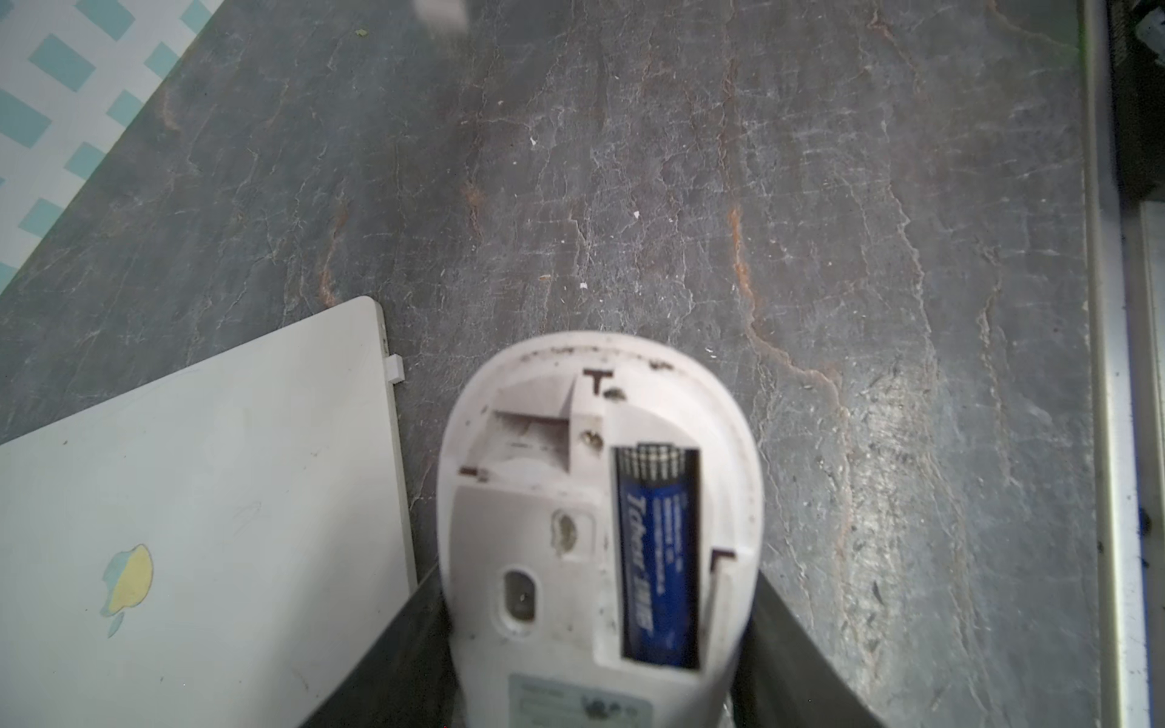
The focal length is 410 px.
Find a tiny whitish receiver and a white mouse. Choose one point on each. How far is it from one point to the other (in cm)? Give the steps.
Tiny whitish receiver: pixel (393, 369), depth ≈ 23.1 cm
White mouse: pixel (599, 492), depth ≈ 6.7 cm
Offset across the image ≈ 11.3 cm
Depth offset = 23.1 - 6.7 = 16.4 cm
Distance = sqrt(offset across the image^2 + depth offset^2) = sqrt(11.3^2 + 16.4^2) = 19.9 cm
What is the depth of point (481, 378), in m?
0.074
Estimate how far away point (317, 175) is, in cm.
30.9
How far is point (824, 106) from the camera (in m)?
0.245
